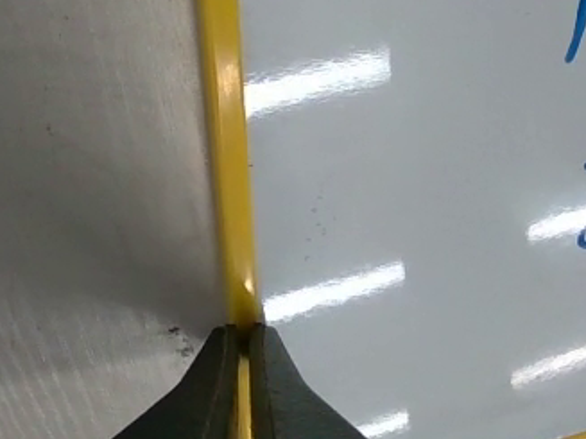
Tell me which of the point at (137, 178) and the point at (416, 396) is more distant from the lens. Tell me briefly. The point at (416, 396), it's more distant.
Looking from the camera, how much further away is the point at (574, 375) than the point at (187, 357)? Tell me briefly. I'd say 4.9 cm.
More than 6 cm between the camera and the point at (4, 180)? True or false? True
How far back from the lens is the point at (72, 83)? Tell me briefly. About 11.5 cm.
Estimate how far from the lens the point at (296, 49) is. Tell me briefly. It's about 12.5 cm away.
